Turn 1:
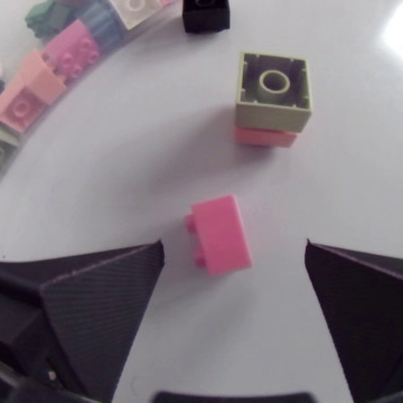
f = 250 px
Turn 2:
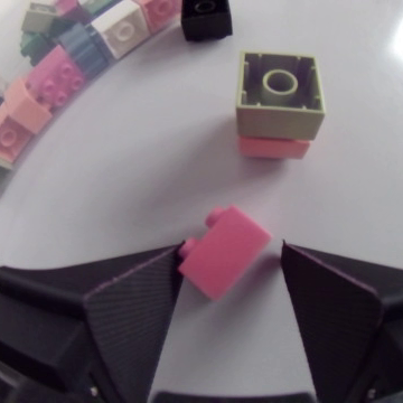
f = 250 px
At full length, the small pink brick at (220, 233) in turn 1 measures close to 31 millimetres.
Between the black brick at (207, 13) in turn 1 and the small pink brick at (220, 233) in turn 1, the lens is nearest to the small pink brick.
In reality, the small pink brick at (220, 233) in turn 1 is 21 millimetres wide.
